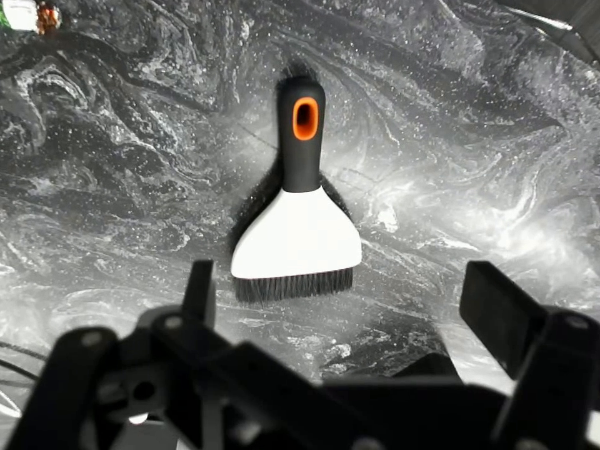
Measure the brush handle for me, longest side. (in inches) Digits only.
4.2
Jaw opening for the brush handle in inches? Digits only.
1.4
How much distance separates the camera from the brush handle in inches? Digits only.
14.7
